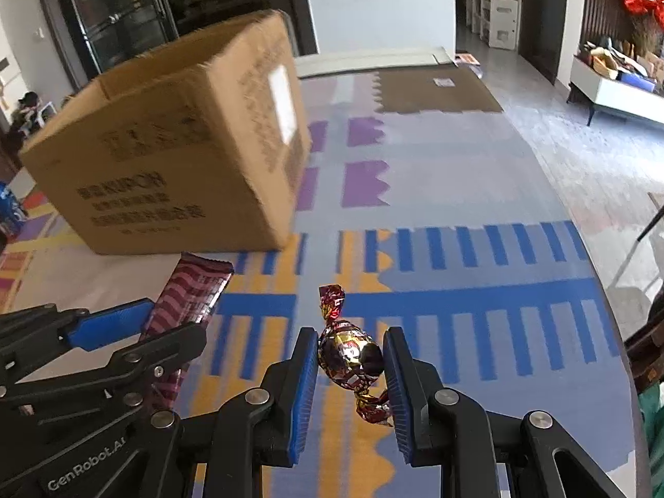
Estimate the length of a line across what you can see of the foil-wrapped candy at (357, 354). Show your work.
Actual size ~ 2.2 cm
Endpoints: (326, 374), (376, 343)
Size in the image = sqrt((376 - 326)**2 + (374 - 343)**2) = 59 px
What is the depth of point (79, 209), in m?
0.202
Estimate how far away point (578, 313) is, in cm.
17.1
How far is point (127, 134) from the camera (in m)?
0.146
